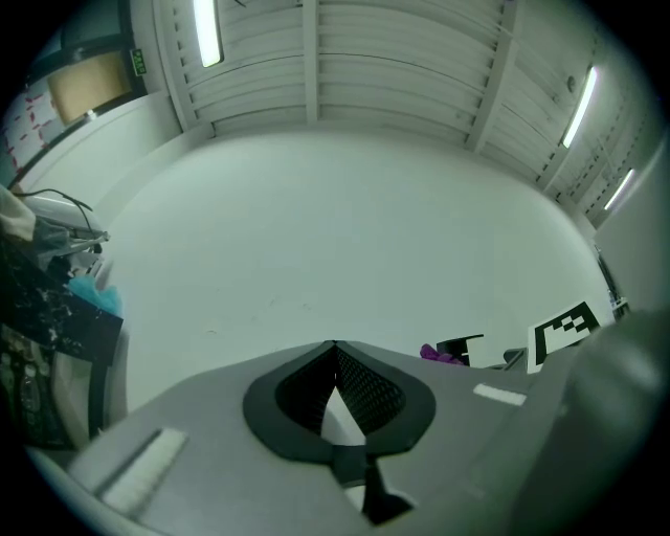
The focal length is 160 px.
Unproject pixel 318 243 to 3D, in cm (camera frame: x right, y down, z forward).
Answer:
(-4.3, -6.1, 41.5)

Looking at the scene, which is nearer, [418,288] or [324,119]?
[418,288]

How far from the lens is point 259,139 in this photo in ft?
3.24

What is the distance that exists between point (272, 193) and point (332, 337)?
540 millimetres

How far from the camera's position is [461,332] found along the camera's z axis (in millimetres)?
288

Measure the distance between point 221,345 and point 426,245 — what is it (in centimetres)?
57.4

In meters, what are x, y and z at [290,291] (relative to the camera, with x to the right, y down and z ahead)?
(-0.098, 0.057, 0.340)

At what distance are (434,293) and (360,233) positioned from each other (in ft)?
0.82

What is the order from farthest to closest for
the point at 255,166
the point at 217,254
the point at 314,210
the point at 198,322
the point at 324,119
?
the point at 324,119
the point at 255,166
the point at 314,210
the point at 217,254
the point at 198,322

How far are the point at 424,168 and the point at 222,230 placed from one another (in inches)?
40.29

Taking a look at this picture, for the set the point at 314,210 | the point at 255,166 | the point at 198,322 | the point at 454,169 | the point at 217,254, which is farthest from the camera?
the point at 454,169

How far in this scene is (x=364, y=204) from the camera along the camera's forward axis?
51.3cm

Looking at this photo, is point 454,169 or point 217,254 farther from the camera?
point 454,169

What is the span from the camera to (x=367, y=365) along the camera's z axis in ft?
0.23

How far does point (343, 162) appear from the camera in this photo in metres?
0.70

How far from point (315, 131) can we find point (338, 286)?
4.491ft

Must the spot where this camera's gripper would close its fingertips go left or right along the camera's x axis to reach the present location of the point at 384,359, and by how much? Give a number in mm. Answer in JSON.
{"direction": "right", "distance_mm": 18}

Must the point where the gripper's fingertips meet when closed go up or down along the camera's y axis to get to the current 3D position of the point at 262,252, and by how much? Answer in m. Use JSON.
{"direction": "up", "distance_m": 0.089}

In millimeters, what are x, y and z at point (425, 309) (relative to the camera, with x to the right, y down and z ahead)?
(204, 97, 320)

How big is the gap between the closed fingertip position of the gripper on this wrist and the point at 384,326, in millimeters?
226

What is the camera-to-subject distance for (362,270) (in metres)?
0.37

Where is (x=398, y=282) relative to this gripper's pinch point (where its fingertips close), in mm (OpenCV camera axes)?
(142, -15, 247)

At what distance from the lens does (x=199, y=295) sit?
32.4cm

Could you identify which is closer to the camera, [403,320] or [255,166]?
[403,320]

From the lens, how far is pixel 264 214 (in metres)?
0.48

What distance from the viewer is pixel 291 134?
101.7 cm

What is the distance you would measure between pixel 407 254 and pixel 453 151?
1.64m
